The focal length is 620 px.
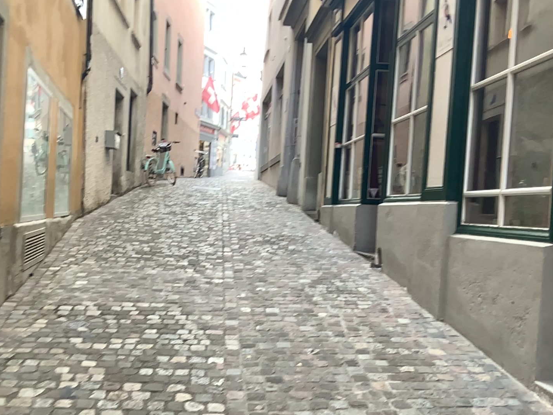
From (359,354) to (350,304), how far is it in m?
1.06

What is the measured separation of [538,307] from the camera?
3.25 meters

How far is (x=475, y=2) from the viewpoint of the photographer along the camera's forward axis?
174 inches

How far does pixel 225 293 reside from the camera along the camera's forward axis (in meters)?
4.94

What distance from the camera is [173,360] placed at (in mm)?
3473

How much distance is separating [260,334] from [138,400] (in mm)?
1227

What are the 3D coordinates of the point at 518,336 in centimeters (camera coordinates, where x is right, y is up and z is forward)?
(131, -70, 340)

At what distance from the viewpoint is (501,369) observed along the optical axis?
3.52 meters

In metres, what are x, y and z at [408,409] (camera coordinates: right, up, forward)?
(0.63, -0.97, 2.97)

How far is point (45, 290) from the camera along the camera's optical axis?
191 inches

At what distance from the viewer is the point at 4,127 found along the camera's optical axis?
4062 mm

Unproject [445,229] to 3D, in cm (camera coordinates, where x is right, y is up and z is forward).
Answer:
(120, -16, 447)

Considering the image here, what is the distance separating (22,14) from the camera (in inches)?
180

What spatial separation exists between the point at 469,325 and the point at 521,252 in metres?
0.80

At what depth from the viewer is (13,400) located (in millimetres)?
2815
